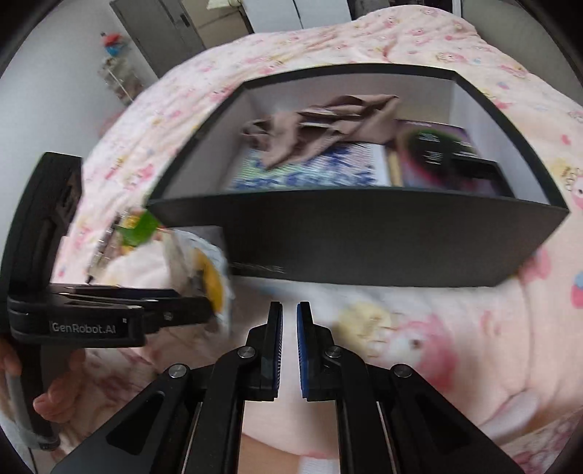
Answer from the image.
**Question:** is point [259, 150] more distant from the lens than point [372, 107]
**Answer:** Yes.

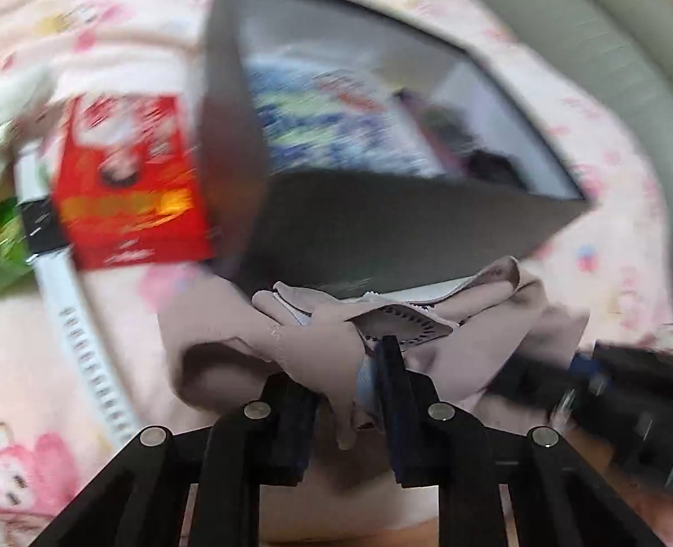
**Question:** is point [579, 124] more distant from the lens than point [193, 379]
**Answer:** Yes.

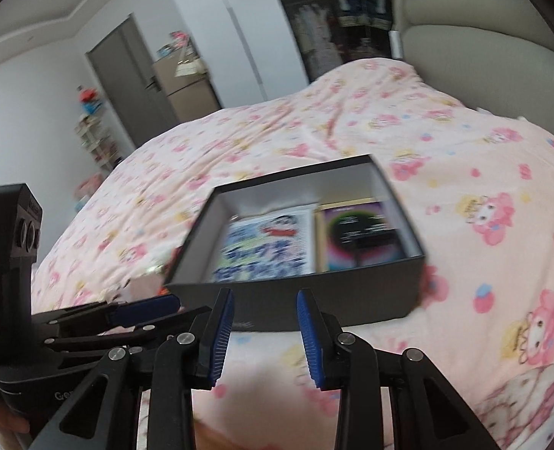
**Question:** is point [390, 299] more distant from the lens than point [109, 63]
**Answer:** No.

